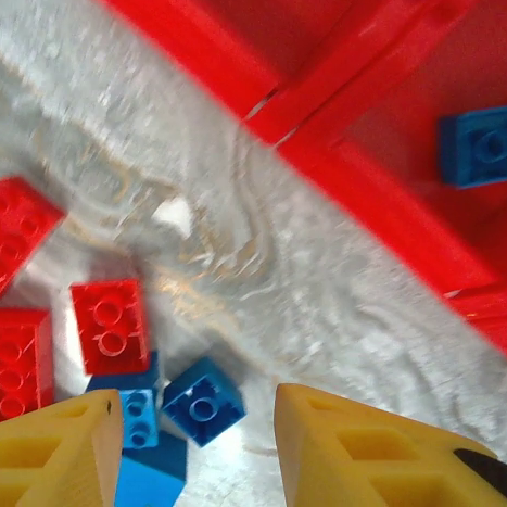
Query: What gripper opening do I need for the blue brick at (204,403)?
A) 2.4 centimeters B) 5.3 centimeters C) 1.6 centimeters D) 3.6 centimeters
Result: D
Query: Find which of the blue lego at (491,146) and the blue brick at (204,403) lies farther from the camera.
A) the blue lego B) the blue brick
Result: B
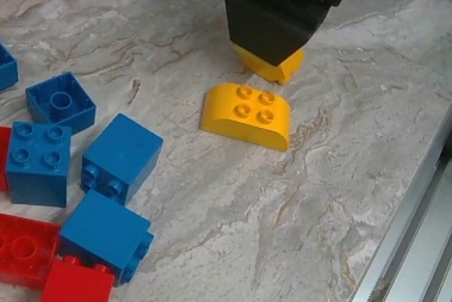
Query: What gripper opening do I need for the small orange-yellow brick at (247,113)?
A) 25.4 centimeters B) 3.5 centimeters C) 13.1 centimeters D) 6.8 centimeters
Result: B
